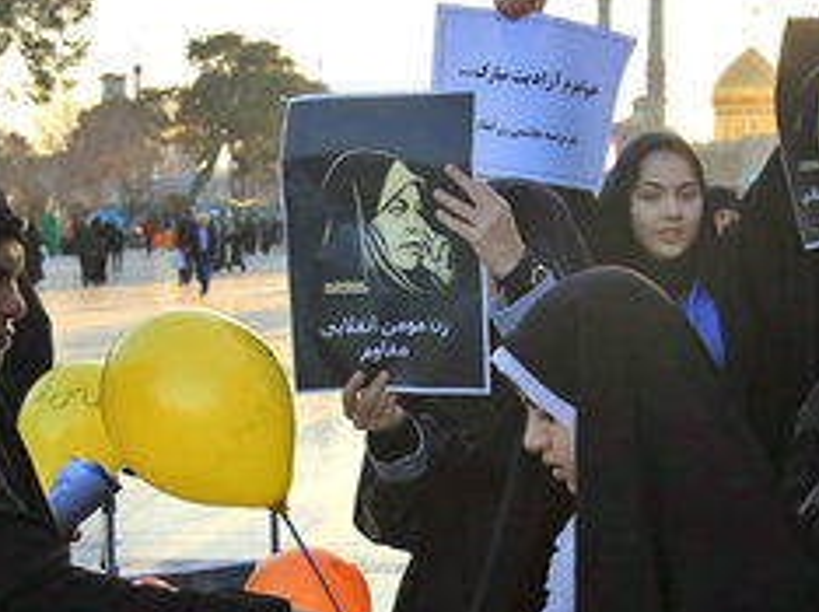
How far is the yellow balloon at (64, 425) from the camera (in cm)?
414.1
